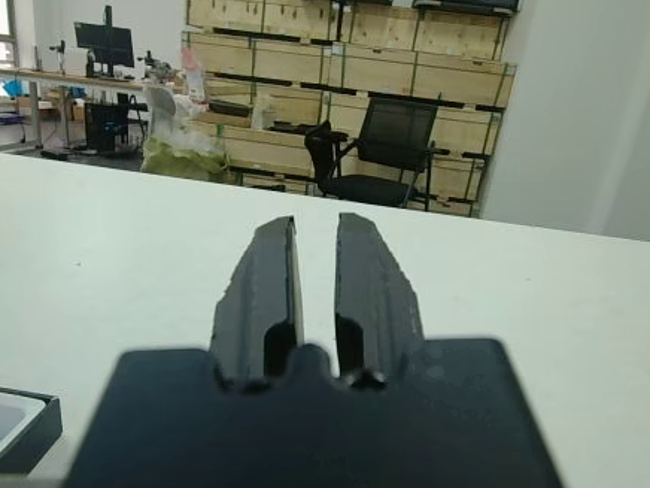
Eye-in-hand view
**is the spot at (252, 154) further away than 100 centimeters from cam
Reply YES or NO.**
YES.

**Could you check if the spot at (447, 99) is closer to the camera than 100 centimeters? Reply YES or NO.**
NO.

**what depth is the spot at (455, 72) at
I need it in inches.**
102.5

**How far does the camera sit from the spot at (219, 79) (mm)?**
2978

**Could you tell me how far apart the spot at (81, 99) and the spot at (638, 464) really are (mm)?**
4450

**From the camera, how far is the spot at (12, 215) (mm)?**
480

